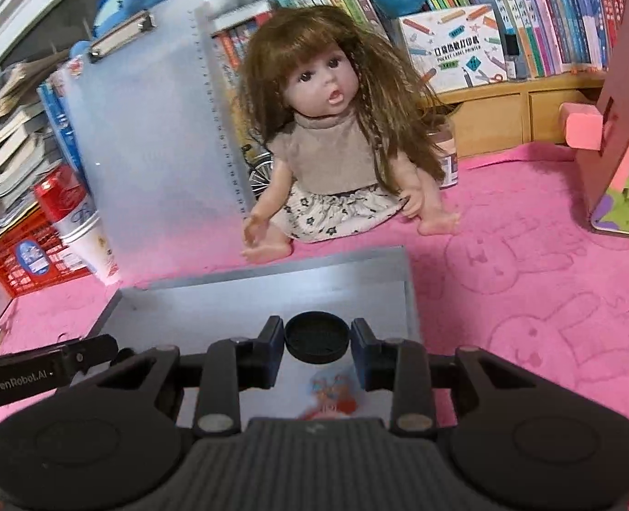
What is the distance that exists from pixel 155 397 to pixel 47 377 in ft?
0.41

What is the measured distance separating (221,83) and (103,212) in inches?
9.08

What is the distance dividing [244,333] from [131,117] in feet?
0.94

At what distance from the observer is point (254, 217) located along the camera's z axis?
1.117 ft

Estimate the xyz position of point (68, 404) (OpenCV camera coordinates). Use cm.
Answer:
(-5.1, 3.2, 5.2)

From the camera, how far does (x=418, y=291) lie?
0.838 feet

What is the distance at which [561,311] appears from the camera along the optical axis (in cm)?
19.2

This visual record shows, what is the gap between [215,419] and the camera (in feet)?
0.19

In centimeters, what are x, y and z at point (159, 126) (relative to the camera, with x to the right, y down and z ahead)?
(-17.7, -14.6, 34.0)

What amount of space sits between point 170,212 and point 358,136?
0.756ft

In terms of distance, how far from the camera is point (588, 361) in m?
0.16

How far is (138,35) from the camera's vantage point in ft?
0.96

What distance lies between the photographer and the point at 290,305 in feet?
0.91

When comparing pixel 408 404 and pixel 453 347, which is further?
pixel 453 347

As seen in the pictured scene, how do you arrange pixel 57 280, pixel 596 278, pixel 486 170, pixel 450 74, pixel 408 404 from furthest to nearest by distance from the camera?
pixel 57 280 → pixel 486 170 → pixel 450 74 → pixel 596 278 → pixel 408 404

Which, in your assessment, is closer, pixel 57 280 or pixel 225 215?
pixel 225 215

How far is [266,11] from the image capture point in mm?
301

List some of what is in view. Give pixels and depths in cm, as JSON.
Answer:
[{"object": "pink cloth", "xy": [526, 249], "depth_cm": 24.6}, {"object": "upright clipboard", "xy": [151, 134], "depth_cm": 34.5}, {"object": "doll", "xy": [325, 144], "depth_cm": 30.8}]
